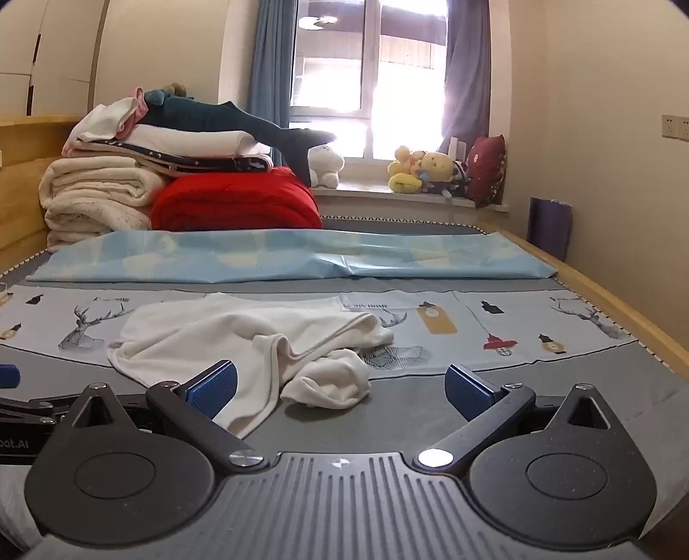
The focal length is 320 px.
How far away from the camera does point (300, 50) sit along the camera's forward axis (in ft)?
6.549

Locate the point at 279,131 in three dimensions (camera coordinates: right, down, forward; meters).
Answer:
(-0.230, -0.588, 1.099)

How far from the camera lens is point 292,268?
867mm

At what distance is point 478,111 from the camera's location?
1801mm

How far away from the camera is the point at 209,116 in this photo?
1065 millimetres

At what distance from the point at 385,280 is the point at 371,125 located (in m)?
1.797

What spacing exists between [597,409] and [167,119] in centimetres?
141.7

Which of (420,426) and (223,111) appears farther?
(223,111)

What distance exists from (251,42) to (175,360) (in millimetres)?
2107

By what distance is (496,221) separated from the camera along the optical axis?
1.560m

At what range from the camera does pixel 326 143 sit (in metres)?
1.119

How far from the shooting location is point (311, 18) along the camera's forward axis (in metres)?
1.864

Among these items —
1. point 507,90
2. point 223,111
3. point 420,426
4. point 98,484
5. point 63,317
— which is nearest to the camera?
point 98,484

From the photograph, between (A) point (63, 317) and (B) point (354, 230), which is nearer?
(A) point (63, 317)

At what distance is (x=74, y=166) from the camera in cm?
88.0

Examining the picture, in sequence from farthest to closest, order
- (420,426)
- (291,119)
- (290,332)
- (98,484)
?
(291,119)
(290,332)
(420,426)
(98,484)

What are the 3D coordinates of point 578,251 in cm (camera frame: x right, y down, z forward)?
(113.0, -17.6, 122.6)

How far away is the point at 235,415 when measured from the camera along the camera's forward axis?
0.389 m

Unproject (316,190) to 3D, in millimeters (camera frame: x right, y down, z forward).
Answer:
(-116, -467, 1497)

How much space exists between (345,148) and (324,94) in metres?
0.471

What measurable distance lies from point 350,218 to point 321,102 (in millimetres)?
1276

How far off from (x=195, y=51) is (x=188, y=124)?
1.824ft

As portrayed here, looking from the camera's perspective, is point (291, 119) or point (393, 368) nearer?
point (393, 368)
